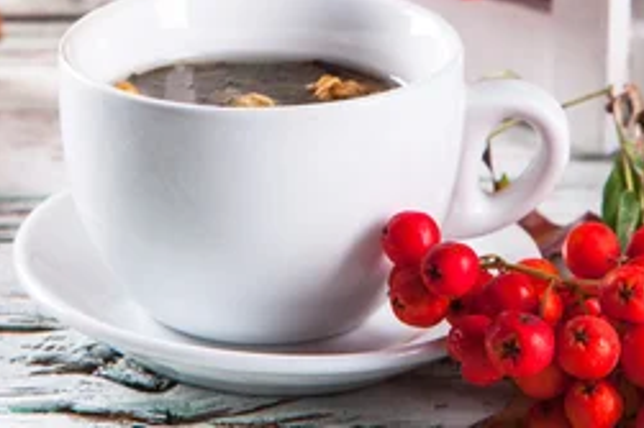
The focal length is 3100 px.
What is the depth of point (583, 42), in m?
0.876
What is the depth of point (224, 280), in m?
0.715
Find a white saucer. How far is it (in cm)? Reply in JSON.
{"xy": [193, 357], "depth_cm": 70.9}
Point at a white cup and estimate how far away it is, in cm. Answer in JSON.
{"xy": [280, 167], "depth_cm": 70.3}
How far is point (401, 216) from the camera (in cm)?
70.8
